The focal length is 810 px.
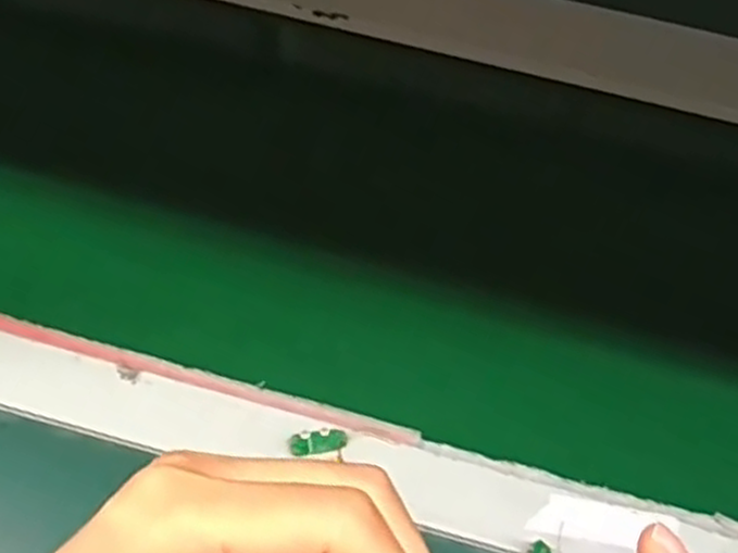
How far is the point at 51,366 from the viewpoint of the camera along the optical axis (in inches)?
17.60

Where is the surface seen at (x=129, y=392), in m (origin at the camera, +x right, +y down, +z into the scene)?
(-0.125, 0.062, 0.440)

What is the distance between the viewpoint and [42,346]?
0.451 metres

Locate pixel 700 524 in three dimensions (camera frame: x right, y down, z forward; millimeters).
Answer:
(171, 128, 402)

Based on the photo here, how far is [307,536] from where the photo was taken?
0.169m

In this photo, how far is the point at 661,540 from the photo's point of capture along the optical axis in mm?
174

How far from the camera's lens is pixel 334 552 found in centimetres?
16.9

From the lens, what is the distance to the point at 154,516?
0.170 m

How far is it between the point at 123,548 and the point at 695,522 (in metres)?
0.330

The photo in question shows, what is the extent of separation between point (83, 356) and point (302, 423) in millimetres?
126

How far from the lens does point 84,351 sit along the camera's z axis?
453 millimetres

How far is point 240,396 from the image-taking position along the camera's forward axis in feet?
1.446

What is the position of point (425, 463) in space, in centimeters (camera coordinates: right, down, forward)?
(3.1, 9.8, 41.9)

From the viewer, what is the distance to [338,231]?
1.094 meters
